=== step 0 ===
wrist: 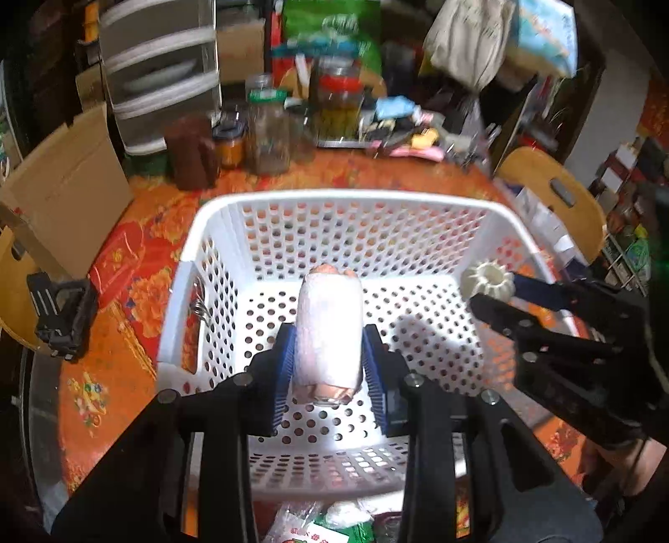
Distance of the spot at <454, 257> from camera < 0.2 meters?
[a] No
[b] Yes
[a] No
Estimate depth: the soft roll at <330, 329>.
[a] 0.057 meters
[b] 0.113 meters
[b] 0.113 meters
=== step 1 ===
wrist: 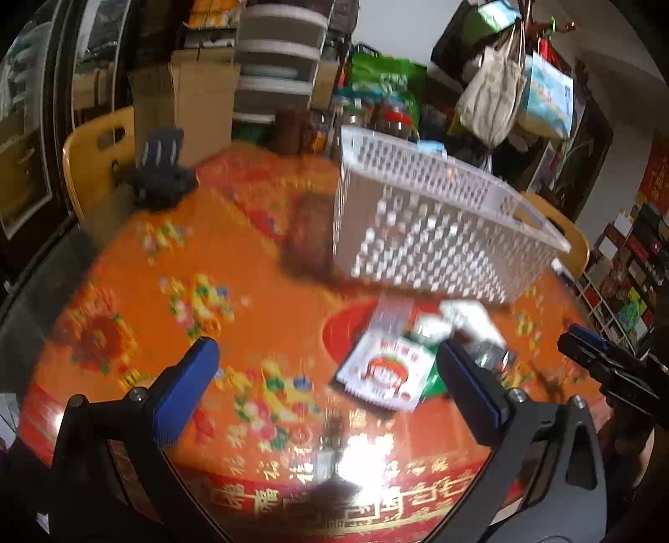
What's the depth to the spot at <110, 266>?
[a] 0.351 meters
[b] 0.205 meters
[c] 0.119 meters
[b] 0.205 meters
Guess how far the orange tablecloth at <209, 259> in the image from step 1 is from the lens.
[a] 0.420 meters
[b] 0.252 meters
[b] 0.252 meters
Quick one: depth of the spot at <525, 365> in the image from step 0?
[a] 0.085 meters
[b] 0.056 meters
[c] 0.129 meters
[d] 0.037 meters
[a] 0.085 meters
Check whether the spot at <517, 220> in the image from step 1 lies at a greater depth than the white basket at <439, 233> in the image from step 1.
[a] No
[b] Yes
[b] Yes
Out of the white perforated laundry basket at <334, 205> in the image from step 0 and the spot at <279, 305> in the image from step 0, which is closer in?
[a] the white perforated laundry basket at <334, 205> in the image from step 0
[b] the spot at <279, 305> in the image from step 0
[a] the white perforated laundry basket at <334, 205> in the image from step 0
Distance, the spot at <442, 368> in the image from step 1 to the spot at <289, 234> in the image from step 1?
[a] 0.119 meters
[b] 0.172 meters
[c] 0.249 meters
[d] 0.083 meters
[c] 0.249 meters
